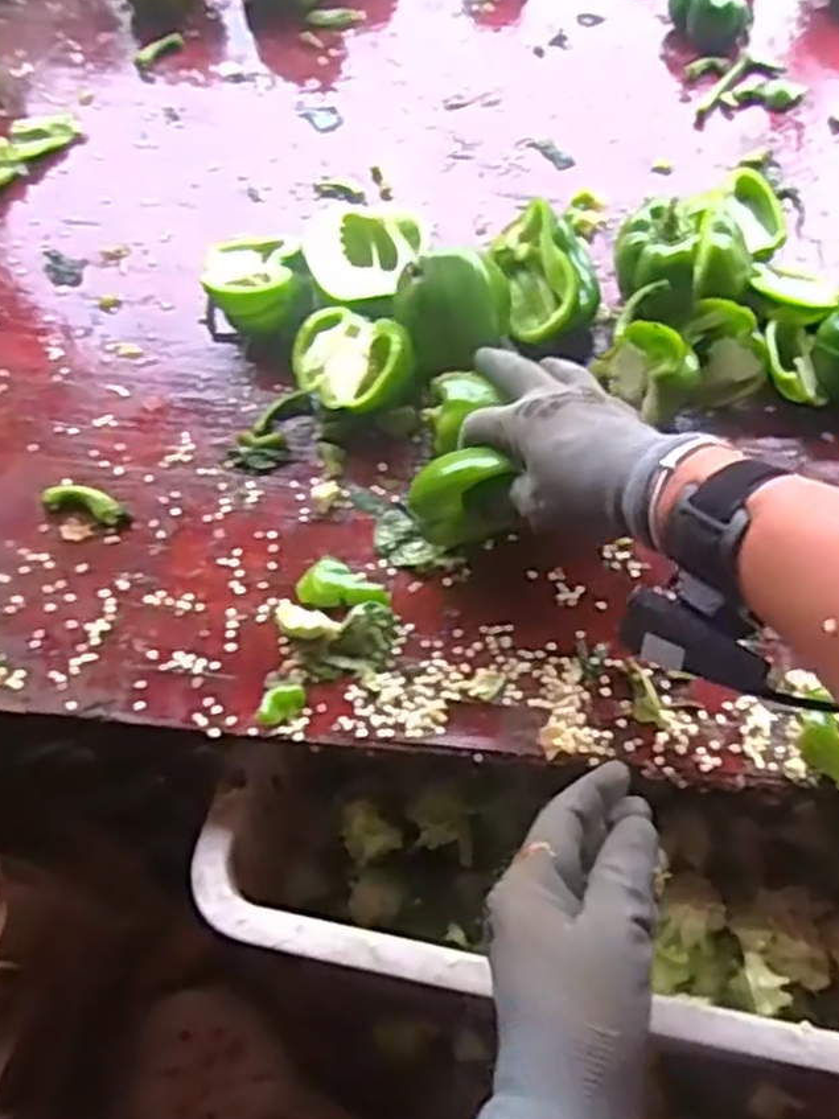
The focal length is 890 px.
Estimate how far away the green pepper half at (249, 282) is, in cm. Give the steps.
Edges: (201, 288), (313, 288)
True size ≈ 7.0 cm
Apparent size = 313 − 201 = 112 px
Depth = focal length × true size ÷ apparent size = 890 × 7.0 ÷ 112 = 55.6 cm
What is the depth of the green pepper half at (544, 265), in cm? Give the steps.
Edges: (527, 203), (568, 342)
True size ≈ 9.2 cm
Apparent size = √((568 − 527)² + (342 − 203)²) = 145 px
Depth = focal length × true size ÷ apparent size = 890 × 9.2 ÷ 145 = 56.5 cm
